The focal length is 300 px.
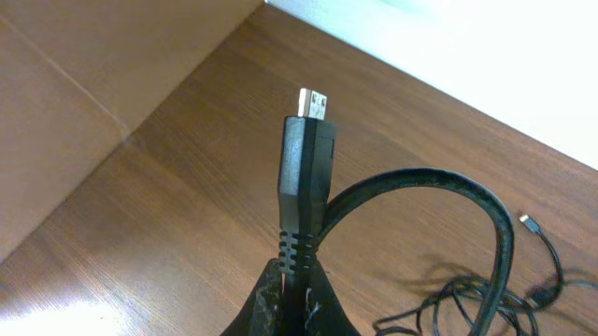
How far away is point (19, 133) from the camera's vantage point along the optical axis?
413 millimetres

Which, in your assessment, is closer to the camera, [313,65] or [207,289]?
[207,289]

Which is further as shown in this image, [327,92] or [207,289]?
[327,92]

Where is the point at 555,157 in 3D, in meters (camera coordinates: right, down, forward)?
(0.450, -0.021, 0.528)

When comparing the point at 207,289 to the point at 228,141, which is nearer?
the point at 207,289

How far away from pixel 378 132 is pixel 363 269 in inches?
9.66

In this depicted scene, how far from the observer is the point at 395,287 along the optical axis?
1.502 ft

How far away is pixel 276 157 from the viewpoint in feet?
1.792

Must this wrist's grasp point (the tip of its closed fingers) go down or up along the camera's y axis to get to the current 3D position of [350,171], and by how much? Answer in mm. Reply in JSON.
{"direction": "up", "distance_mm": 30}

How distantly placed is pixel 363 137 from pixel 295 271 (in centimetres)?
49.8

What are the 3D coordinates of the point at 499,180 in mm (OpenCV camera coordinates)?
(342, 20, 515)

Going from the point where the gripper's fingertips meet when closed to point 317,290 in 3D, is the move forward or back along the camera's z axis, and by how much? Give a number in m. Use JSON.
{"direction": "back", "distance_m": 0.023}

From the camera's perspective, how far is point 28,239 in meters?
0.507

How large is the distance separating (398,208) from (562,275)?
257mm

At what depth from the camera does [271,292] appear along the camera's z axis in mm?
70

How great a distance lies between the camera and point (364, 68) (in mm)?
615

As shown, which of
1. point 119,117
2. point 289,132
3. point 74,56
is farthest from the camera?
point 119,117

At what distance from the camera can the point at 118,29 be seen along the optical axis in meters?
0.454

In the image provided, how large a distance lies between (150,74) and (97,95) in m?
0.100

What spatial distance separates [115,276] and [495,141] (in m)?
0.687

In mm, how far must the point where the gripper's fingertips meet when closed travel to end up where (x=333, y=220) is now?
21

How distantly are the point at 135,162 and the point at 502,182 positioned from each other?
0.650 m

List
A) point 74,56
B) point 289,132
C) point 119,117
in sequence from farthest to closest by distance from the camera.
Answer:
point 119,117 > point 74,56 > point 289,132

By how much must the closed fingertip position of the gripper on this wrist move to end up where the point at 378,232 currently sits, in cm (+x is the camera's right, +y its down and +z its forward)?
(12.9, 6.9, 39.4)

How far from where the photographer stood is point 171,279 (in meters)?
0.474

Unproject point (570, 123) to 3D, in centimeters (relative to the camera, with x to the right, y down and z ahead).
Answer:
(43.5, -7.3, 48.2)

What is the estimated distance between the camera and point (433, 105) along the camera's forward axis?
577 millimetres
